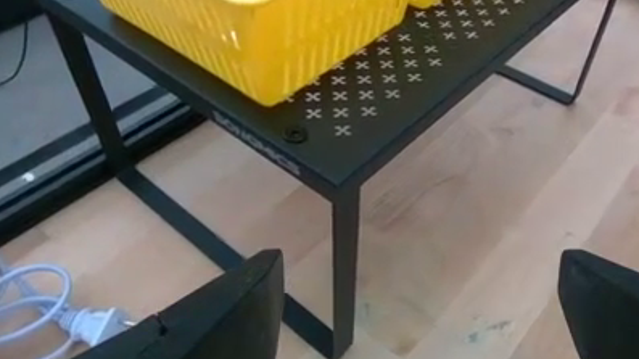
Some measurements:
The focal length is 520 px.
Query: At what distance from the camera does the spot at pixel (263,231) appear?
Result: roughly 369 mm
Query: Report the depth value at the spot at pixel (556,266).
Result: roughly 335 mm
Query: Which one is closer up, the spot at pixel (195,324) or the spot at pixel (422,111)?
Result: the spot at pixel (195,324)
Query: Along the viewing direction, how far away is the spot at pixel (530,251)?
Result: roughly 345 mm
